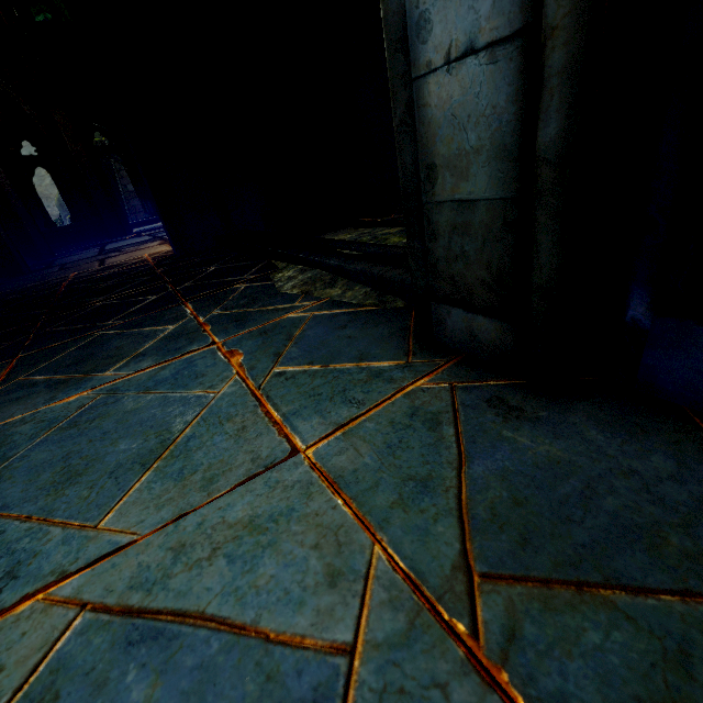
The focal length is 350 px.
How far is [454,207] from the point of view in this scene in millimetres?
1124

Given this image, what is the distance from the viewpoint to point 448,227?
118 cm

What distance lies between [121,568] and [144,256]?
6.42 meters

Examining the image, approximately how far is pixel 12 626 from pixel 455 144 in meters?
1.57

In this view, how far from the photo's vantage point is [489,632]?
1.90 ft

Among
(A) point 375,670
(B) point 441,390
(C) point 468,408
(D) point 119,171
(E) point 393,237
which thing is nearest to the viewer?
(A) point 375,670

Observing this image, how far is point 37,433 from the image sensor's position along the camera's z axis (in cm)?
142

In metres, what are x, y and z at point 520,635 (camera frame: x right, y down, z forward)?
(0.27, 0.46, 0.57)

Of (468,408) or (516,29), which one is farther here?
(468,408)

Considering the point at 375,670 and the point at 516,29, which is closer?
the point at 375,670

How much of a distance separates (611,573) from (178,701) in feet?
2.47

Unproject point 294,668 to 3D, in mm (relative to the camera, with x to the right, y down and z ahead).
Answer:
(-91, 512, 567)

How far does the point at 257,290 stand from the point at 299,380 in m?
1.52

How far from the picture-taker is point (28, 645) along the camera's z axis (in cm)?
68

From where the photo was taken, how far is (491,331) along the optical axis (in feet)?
3.93

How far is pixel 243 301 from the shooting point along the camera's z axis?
253 cm

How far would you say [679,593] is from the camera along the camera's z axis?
0.57 meters

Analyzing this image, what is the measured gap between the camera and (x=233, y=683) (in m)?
0.56

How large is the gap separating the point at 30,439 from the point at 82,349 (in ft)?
3.40

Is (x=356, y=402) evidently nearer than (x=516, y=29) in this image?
No

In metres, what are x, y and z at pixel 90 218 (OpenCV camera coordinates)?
(-8.98, -4.59, 12.09)

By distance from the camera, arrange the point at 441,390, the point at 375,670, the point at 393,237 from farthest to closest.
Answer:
the point at 393,237, the point at 441,390, the point at 375,670

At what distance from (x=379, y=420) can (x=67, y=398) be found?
4.99 feet
